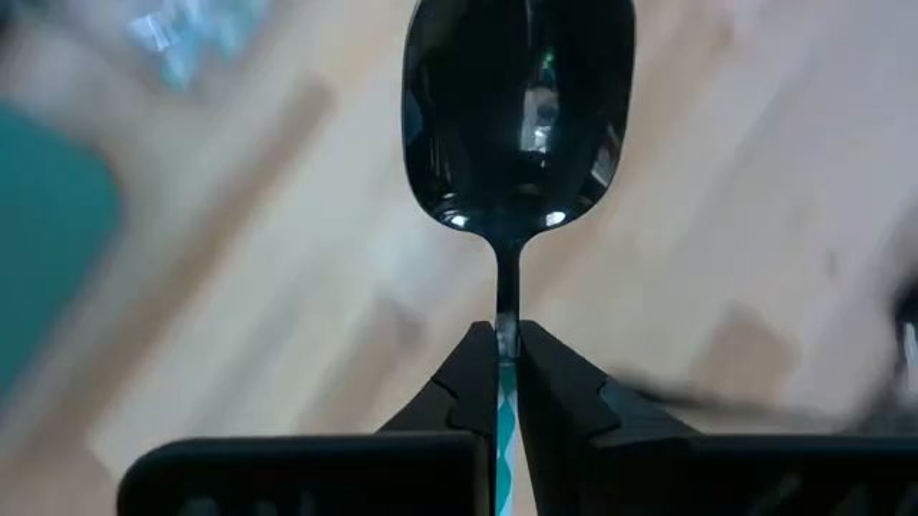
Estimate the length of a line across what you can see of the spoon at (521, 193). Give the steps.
Real size ≈ 4.1 cm
Opposite edges: (412, 190), (601, 196)
Size in the image = √((601 − 412)² + (196 − 190)²) = 189 px
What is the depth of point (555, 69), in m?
0.093
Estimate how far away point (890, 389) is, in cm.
24.6
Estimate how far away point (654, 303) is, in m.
0.264
